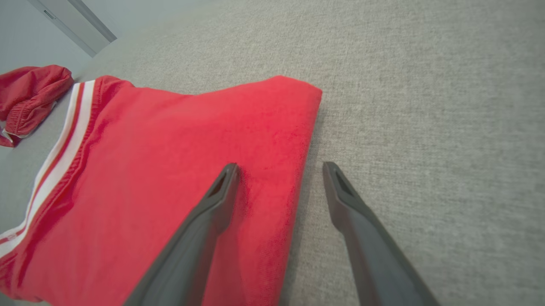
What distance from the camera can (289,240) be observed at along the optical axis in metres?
0.10

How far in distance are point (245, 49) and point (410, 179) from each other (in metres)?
0.17

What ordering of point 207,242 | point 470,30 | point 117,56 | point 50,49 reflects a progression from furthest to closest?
1. point 50,49
2. point 117,56
3. point 470,30
4. point 207,242

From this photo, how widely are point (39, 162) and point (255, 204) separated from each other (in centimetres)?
31.6

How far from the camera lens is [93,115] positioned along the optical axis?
17.0 centimetres

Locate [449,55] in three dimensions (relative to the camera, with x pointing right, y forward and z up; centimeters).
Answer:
(9.9, 11.3, 5.4)

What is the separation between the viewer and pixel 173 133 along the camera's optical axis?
13.6 centimetres

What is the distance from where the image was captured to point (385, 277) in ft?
0.19

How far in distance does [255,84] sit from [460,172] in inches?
4.39

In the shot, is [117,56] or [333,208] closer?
[333,208]

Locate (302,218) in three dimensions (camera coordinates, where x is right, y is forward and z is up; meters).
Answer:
(0.014, 0.101, -0.032)

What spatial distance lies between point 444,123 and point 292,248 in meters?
0.09

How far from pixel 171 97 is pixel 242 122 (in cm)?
7.2

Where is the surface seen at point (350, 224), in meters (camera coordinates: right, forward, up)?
(0.027, 0.074, -0.025)

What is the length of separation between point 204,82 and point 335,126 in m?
0.12

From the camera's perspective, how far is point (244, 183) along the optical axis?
0.11 metres

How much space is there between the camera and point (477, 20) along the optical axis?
0.388 ft

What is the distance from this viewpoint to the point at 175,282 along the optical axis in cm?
5.7

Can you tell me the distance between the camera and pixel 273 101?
4.60 inches

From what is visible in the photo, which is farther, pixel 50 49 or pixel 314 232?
pixel 50 49

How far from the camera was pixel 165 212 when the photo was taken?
0.12m

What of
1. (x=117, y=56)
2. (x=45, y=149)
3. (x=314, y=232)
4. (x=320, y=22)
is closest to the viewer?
(x=314, y=232)
